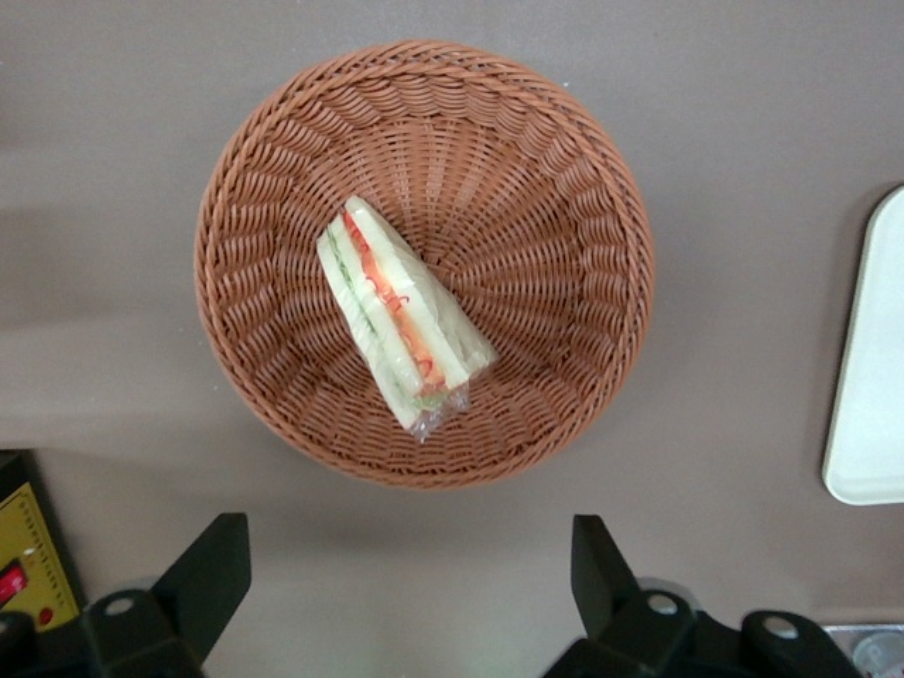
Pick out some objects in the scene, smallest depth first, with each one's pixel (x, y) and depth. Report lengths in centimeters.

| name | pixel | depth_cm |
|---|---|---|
| wrapped sandwich | [423, 353] | 30.0 |
| brown wicker basket | [513, 194] | 36.5 |
| white plastic tray | [863, 464] | 45.2 |
| yellow and black box | [38, 578] | 46.3 |

